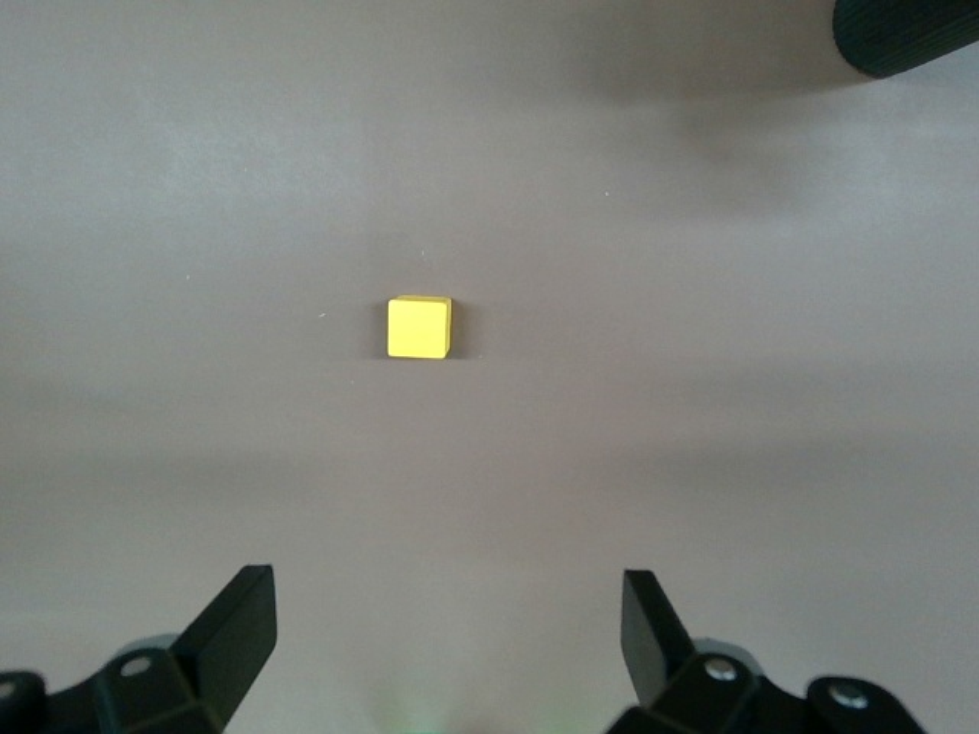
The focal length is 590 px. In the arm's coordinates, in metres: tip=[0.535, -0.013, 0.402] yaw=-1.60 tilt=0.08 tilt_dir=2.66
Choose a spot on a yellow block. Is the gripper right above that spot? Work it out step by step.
Yellow block: pixel (419, 320)
Going straight down, the gripper lands at: (492, 352)
Offset right in the picture ≈ -0.060 m
Offset up in the picture ≈ 0.037 m
Picture right, in the arm's axes = (cos(yaw), sin(yaw)) = (cos(-1.60), sin(-1.60)) = (-0.029, -1.000)
Picture up, in the arm's axes = (-sin(yaw), cos(yaw)) = (1.000, -0.029)
Move = offset right × picture right + offset up × picture up = -0.060 × (-0.029, -1.000) + 0.037 × (1.000, -0.029) = (0.039, 0.059) m
New position = tip + move = (0.535, -0.013) + (0.039, 0.059) = (0.574, 0.046) m
Distance to move = √(0.039² + 0.059²) = 0.071 m
Lined up (within 0.02 m)? 0.071 ≥ 0.02, so no
